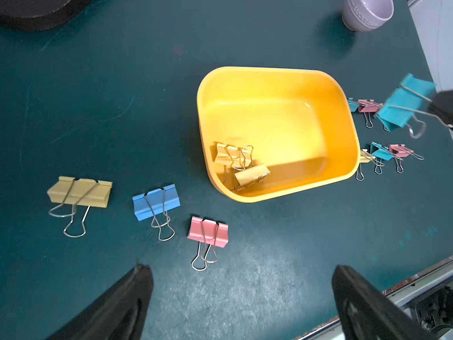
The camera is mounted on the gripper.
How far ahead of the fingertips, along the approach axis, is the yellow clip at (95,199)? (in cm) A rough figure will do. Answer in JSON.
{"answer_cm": 11}
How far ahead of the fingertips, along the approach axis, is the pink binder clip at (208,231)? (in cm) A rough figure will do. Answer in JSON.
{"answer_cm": 13}
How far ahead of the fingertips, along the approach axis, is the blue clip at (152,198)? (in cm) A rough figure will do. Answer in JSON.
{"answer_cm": 13}
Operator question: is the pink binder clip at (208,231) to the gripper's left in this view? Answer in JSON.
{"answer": true}
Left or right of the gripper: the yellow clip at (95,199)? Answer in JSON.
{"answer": "left"}
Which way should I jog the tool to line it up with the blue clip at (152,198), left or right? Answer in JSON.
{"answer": "left"}
